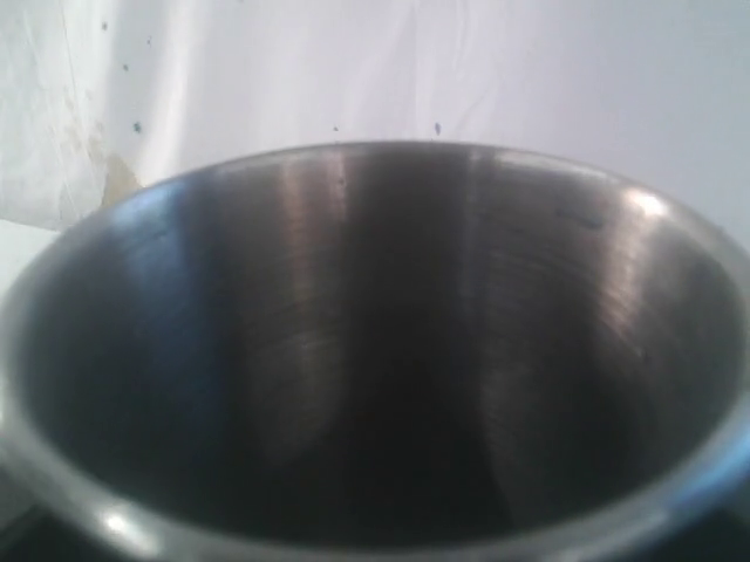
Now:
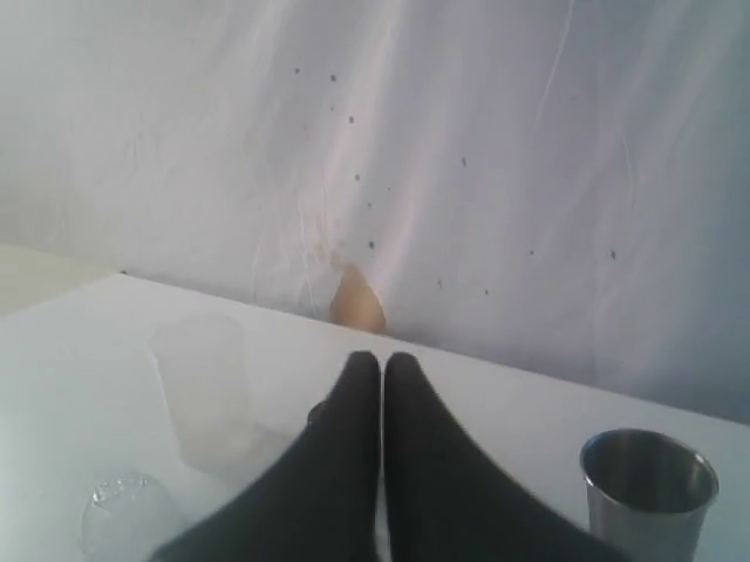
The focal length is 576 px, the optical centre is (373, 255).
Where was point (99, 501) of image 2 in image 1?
out of view
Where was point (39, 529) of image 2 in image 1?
out of view
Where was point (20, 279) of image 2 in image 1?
out of view
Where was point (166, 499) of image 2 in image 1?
out of view
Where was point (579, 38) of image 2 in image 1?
out of view
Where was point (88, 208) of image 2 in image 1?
out of view
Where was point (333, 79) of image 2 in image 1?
out of view
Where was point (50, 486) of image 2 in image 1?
out of view
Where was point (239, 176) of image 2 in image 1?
out of view
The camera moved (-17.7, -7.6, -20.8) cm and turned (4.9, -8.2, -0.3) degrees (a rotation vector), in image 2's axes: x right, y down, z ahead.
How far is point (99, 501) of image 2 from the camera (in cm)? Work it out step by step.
In image 1: out of view, so can't triangulate
Depth ≈ 59.4 cm
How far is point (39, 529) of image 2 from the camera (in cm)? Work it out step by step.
In image 1: out of view, so can't triangulate
Depth ≈ 56.1 cm
